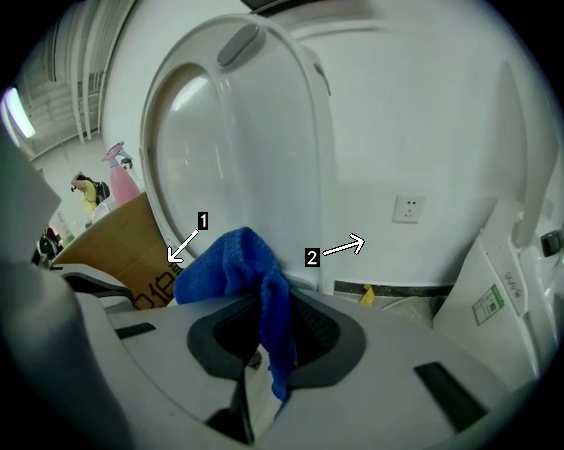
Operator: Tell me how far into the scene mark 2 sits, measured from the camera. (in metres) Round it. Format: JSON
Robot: {"result_m": 0.41}
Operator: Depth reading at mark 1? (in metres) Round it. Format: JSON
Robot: {"result_m": 0.30}
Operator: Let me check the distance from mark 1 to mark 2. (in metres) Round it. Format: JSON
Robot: {"result_m": 0.59}
